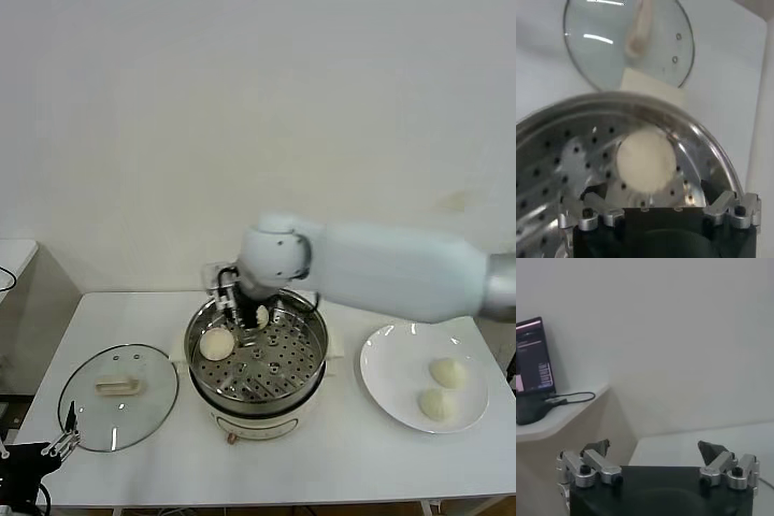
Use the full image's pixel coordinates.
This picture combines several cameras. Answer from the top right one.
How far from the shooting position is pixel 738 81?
0.570m

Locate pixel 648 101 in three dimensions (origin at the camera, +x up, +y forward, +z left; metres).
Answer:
(0.028, 0.238, -0.003)

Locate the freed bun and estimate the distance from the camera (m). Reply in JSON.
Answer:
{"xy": [646, 157], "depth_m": 0.301}

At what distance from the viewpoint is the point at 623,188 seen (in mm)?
293

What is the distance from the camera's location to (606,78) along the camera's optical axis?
0.450 meters

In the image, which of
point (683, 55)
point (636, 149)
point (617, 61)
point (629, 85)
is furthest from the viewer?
point (683, 55)

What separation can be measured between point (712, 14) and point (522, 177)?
546 mm

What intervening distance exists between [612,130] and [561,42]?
0.245 metres

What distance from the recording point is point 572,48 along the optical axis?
44.0 cm

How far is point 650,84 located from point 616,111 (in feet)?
0.186

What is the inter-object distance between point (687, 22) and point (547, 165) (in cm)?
44.2

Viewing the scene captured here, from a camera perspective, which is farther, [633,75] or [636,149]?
[636,149]

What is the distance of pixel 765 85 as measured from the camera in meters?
0.592

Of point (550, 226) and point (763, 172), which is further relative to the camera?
point (763, 172)

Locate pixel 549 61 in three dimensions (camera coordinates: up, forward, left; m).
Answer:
(0.124, 0.425, 0.175)

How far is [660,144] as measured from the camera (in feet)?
1.011

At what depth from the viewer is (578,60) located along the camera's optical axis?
0.439 m

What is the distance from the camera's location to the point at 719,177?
0.938 ft
